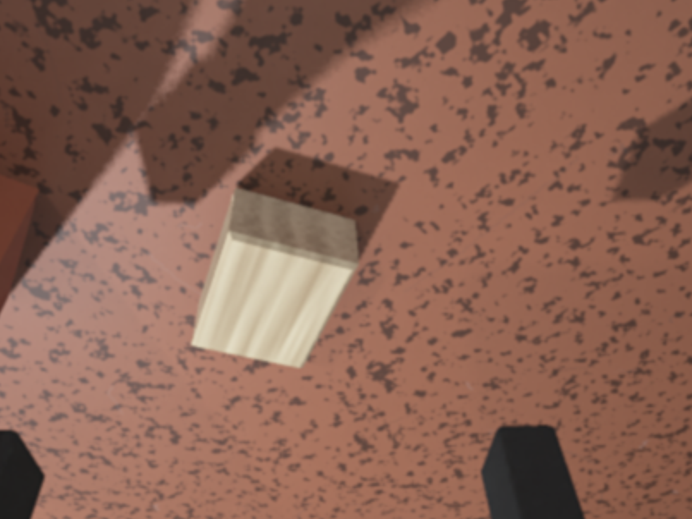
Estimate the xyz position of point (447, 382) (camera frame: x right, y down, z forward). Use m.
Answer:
(0.031, 0.038, 0.191)

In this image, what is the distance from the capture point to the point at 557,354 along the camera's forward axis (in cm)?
18.4

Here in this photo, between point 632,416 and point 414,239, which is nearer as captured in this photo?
point 414,239

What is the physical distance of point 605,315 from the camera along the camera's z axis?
173 mm

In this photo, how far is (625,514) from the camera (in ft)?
0.85

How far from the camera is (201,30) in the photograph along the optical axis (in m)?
0.11

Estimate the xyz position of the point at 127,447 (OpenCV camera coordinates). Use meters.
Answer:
(-0.077, 0.066, 0.209)

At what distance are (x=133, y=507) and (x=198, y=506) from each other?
0.087ft

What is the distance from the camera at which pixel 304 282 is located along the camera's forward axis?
0.13 metres

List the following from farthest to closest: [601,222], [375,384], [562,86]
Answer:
[375,384], [601,222], [562,86]

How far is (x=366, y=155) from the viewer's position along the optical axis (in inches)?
5.25

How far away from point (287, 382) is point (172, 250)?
6.1cm

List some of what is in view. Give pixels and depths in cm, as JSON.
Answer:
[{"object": "block", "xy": [273, 279], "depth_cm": 13.3}]

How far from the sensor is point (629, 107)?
5.08 inches

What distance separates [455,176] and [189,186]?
6.0cm

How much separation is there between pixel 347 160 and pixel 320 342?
0.06 m

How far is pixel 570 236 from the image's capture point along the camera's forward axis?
152 millimetres

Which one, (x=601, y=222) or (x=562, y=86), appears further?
(x=601, y=222)
